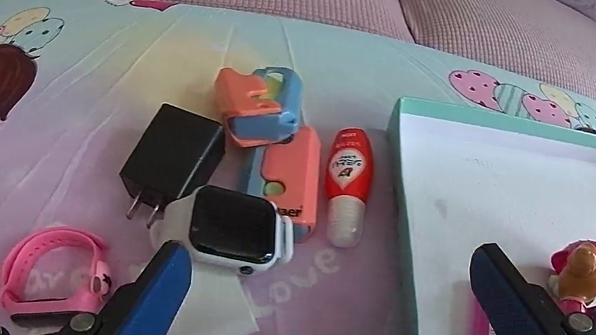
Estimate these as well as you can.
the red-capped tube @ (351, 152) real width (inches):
1.0
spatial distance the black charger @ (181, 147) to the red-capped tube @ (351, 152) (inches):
3.8
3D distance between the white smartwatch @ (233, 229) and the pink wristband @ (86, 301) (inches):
3.2
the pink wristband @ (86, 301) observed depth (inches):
4.9
